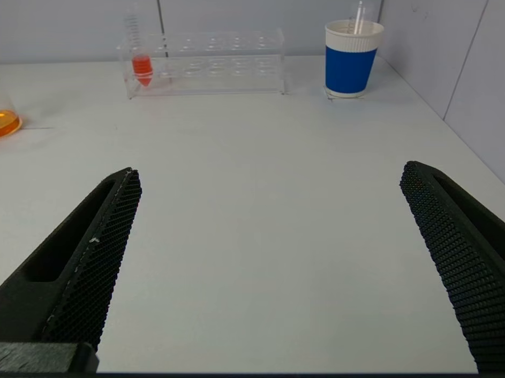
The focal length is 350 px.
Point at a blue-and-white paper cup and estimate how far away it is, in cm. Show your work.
Pixel: (349, 48)
Edges: (353, 97), (354, 34)
Span in pixels = sqrt((354 - 353)^2 + (97 - 34)^2) = 63 px
Physical span ≈ 8.6 cm
Depth = focal length * physical span / span in pixels = 350 * 8.6 / 63 = 47.8 cm
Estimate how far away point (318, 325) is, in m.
0.23
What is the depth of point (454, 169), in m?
0.36
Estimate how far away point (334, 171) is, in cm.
36.3
